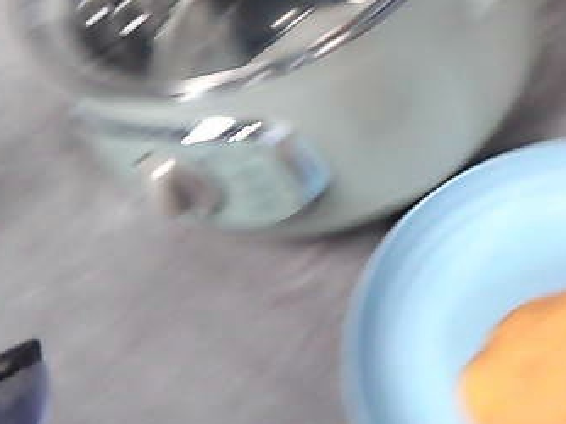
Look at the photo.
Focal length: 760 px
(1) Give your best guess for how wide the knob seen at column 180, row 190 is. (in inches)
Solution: 1.5 in
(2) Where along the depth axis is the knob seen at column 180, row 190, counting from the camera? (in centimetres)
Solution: 34.3 cm
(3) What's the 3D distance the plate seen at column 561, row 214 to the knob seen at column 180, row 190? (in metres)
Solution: 0.179 m
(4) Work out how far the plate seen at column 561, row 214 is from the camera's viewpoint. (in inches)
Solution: 14.3 in
